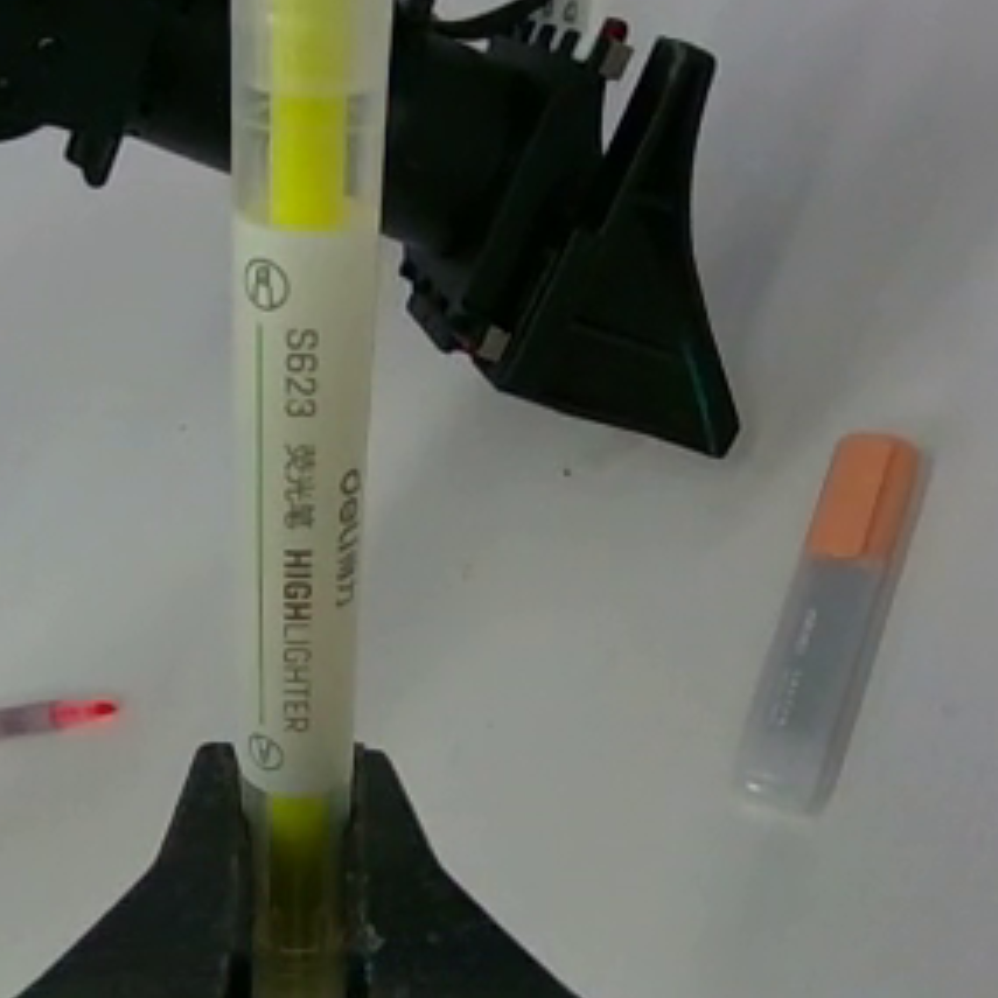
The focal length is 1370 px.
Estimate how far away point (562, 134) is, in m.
0.359
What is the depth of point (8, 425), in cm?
63.1
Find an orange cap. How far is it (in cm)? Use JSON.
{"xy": [870, 484], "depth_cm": 39.5}
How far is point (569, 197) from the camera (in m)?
0.367
